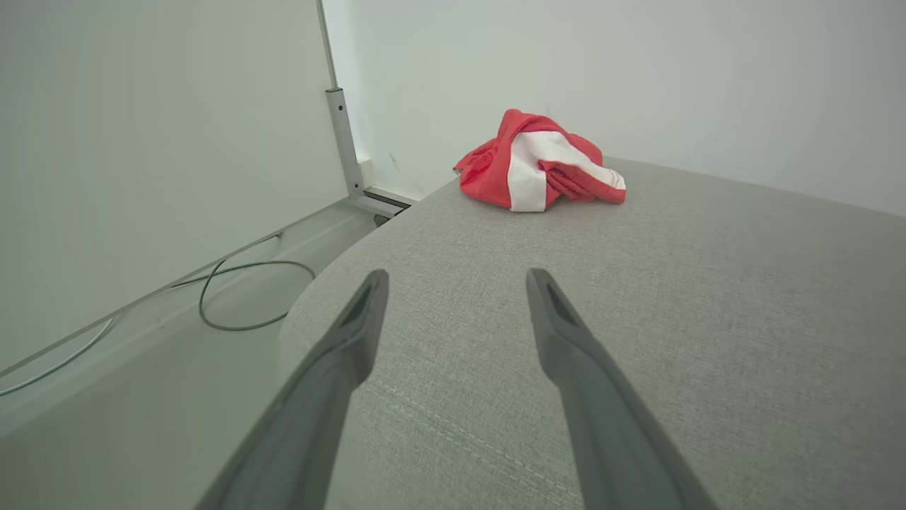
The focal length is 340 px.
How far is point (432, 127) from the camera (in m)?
0.876
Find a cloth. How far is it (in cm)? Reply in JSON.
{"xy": [539, 163], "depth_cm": 34.0}
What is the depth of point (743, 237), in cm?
30.5
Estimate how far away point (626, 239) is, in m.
0.316
